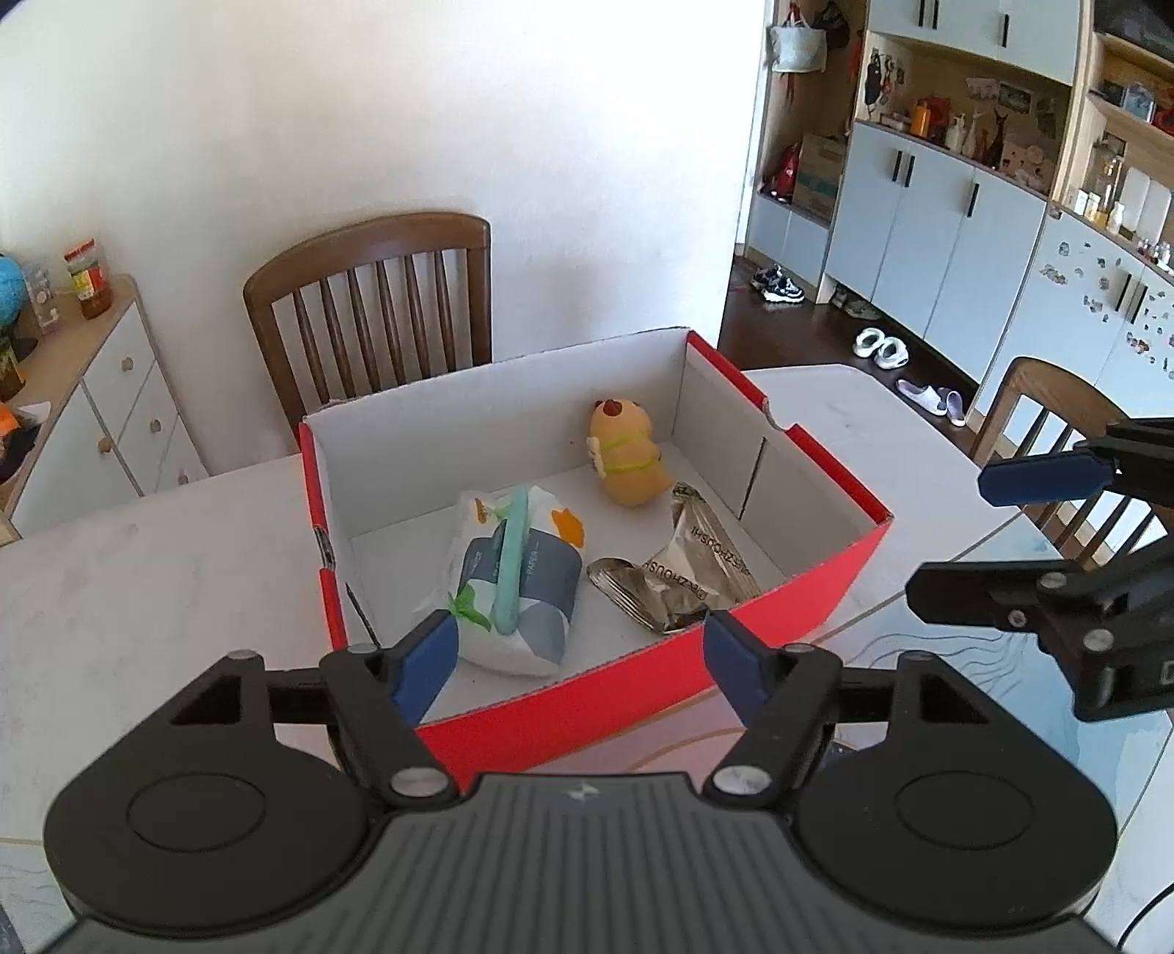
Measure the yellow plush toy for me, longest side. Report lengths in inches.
3.1 in.
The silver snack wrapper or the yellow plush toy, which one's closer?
The silver snack wrapper.
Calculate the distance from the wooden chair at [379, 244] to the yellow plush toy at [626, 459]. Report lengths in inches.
28.6 in.
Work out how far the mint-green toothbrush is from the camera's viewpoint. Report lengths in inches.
12.1 in.
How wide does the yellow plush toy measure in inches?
1.7 in.
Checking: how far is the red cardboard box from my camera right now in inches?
10.0 in.
